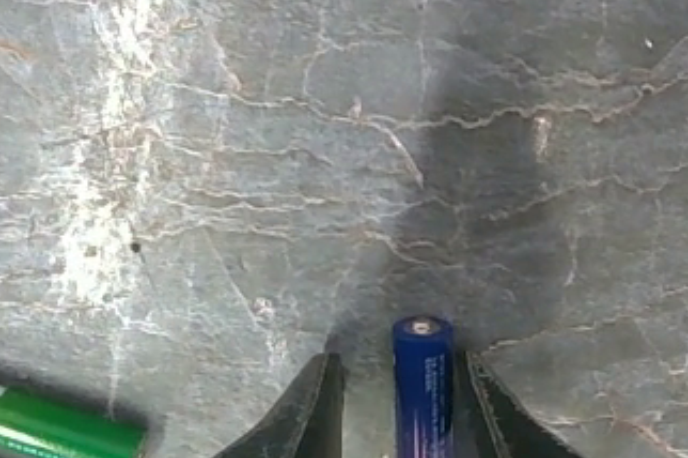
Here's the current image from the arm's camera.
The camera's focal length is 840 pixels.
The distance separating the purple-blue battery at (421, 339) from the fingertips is 0.9 cm.
